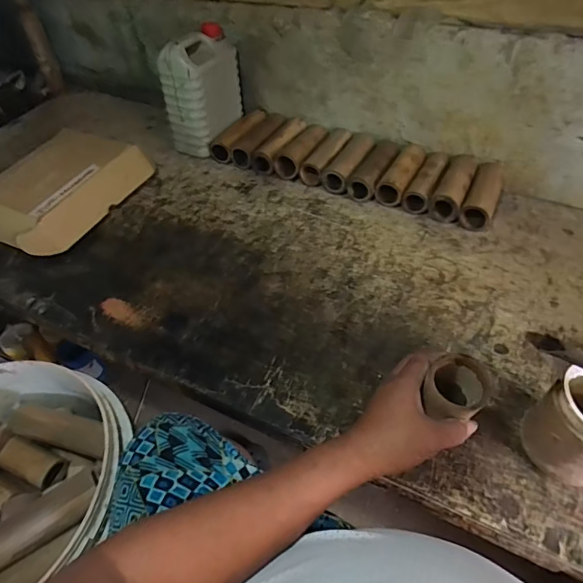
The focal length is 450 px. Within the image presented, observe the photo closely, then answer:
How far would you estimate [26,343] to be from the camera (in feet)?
4.22

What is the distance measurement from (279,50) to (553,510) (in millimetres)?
960

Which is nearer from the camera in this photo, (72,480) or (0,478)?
(72,480)

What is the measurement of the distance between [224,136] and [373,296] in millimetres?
524

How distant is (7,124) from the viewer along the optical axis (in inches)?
46.01

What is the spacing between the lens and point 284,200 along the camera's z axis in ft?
3.07

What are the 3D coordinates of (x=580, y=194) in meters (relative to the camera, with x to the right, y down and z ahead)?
(0.566, -0.191, 0.890)

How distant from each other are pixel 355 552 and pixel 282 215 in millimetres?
651

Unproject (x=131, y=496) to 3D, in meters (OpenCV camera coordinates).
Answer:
(-0.189, 0.243, 0.536)

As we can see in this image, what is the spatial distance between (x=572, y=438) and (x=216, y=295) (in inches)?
20.84

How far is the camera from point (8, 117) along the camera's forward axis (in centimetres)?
116.9

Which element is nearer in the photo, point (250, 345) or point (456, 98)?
point (250, 345)

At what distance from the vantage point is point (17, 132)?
1.18 meters

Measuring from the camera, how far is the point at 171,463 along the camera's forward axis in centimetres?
55.6

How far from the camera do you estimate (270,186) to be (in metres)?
0.97

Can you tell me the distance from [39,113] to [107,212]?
544 millimetres

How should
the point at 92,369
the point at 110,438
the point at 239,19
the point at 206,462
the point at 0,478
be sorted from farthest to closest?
the point at 92,369 → the point at 239,19 → the point at 0,478 → the point at 110,438 → the point at 206,462

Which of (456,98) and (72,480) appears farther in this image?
(456,98)

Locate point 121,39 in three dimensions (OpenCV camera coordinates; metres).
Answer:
(-0.444, -0.659, 1.186)

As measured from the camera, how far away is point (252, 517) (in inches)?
14.74

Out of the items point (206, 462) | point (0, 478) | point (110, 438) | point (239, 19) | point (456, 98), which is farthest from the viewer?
point (239, 19)

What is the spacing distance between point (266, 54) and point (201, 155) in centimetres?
26.9

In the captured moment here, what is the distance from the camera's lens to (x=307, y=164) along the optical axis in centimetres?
94.4
